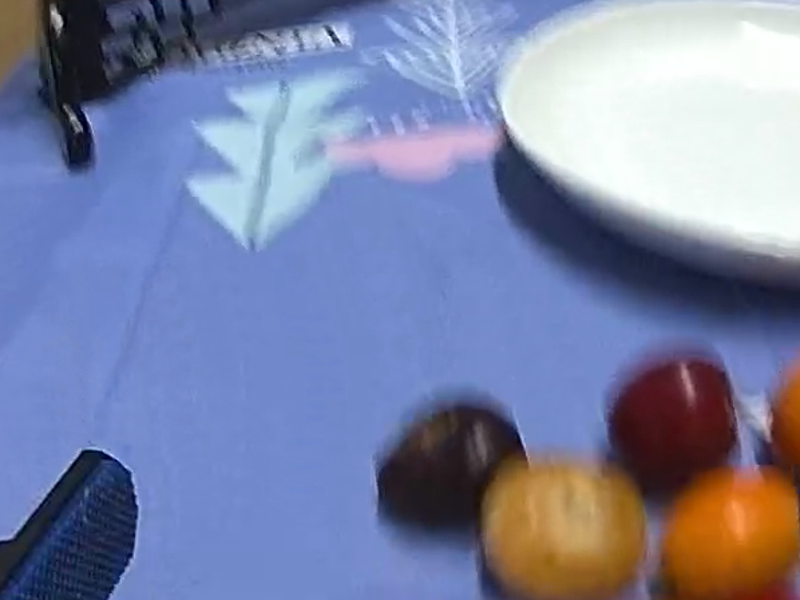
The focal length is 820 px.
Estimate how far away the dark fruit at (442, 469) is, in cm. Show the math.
Real size ≈ 4.0 cm
Edges: (407, 522), (487, 404)
Apparent size = √((487 − 407)² + (522 − 404)²) = 143 px
Distance from the camera = focal length × real size / apparent size = 820 × 4.0 / 143 = 22.9 cm
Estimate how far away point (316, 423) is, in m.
0.26
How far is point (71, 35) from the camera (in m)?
0.45
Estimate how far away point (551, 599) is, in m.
0.19
